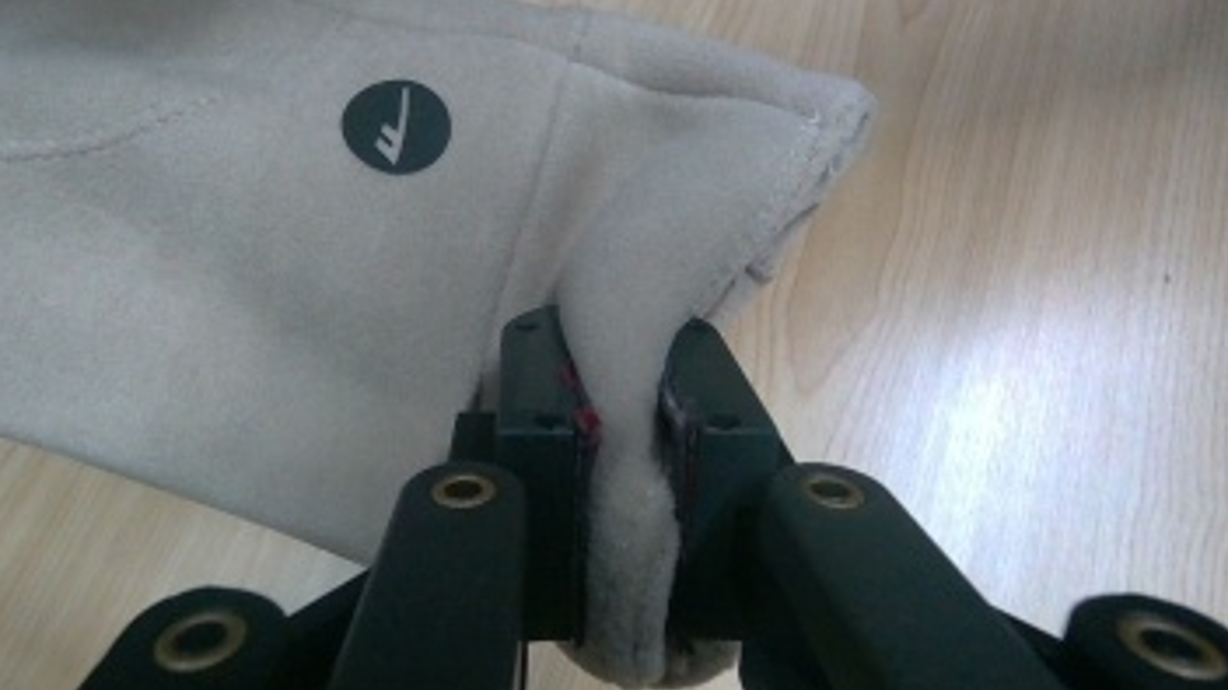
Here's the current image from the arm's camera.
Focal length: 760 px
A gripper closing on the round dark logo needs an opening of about 2 cm.
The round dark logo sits 16 cm from the camera.
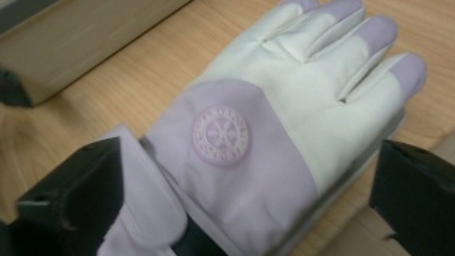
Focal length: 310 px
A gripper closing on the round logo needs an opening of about 3 cm.
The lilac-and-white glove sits 15 cm from the camera.
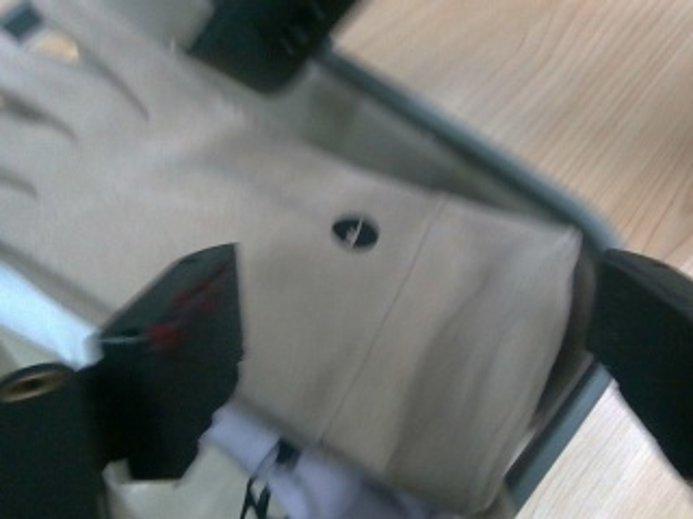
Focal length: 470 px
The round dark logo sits 15 cm from the camera.
